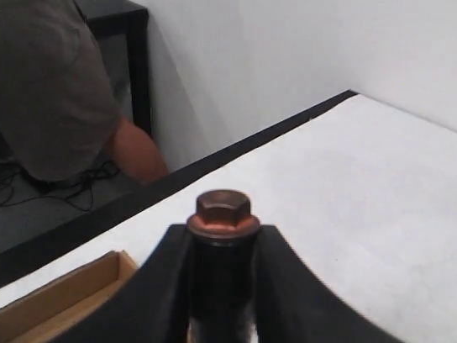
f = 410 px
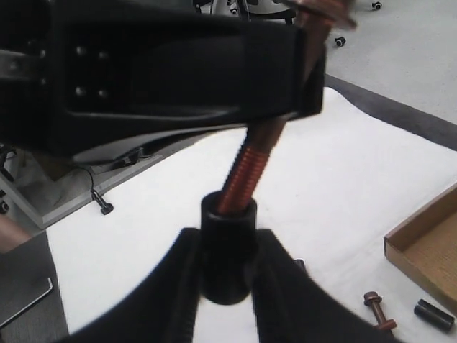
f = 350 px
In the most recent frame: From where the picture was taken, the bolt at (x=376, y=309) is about 0.388 m away.
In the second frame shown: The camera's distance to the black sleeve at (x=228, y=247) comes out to 0.107 m.
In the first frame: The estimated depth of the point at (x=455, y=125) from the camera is 0.738 m.
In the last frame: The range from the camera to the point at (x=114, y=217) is 0.642 m.
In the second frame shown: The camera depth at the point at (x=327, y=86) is 0.741 m.
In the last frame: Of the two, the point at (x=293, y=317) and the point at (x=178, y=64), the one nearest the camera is the point at (x=293, y=317).
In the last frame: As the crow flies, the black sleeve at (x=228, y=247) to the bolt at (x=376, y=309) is 0.345 m.
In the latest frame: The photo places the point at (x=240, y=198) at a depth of 0.106 m.
